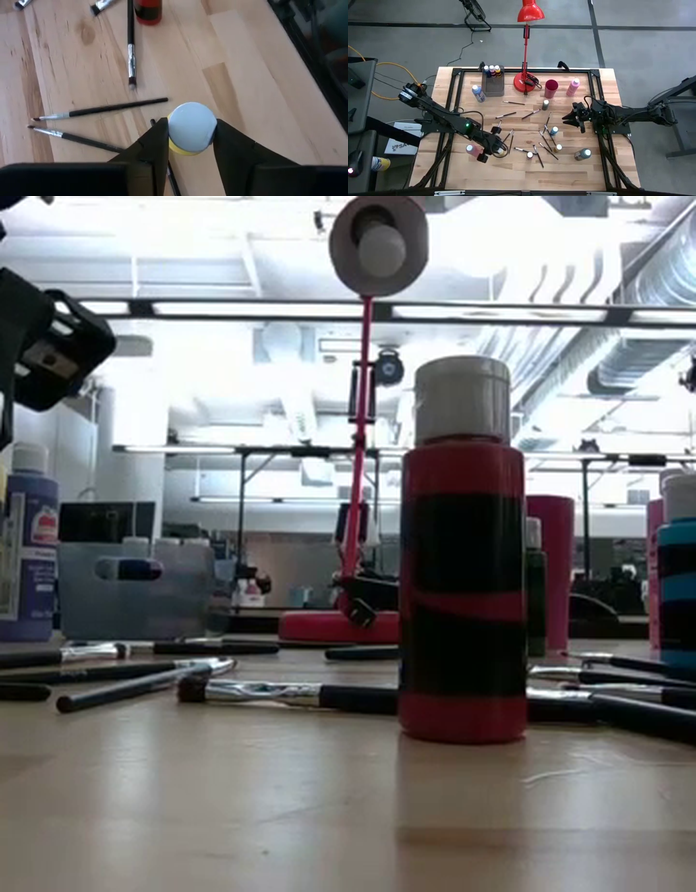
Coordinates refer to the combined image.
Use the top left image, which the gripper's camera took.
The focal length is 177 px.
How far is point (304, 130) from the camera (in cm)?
20.8
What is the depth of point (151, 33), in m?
0.227
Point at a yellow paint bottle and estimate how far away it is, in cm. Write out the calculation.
Location: (189, 130)
Edges: (190, 102), (194, 154)
Span in pixels = √((194 − 190)² + (154 − 102)²) = 52 px
Physical span ≈ 2.8 cm
Distance = focal length × physical span ÷ span in pixels = 177 × 2.8 ÷ 52 = 9.5 cm
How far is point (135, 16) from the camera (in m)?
0.230
